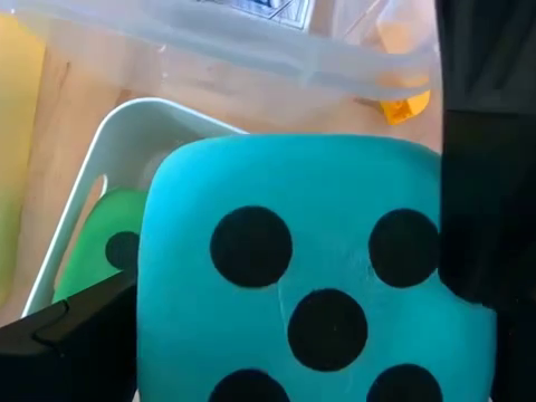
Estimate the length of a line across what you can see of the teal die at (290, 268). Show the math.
True span ≈ 6.2 cm
Endpoints: (140, 268), (437, 268)
Span in pixels = 437 − 140 = 297 px
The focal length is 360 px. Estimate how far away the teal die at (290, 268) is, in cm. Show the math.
Distance = focal length × true span ÷ span in pixels = 360 × 6.2 ÷ 297 = 7.5 cm
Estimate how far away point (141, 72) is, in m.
0.234
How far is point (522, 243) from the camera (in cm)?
6.2
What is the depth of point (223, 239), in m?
0.073
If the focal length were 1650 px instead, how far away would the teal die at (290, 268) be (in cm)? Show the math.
Distance = focal length × true span ÷ span in pixels = 1650 × 6.2 ÷ 297 = 34.4 cm
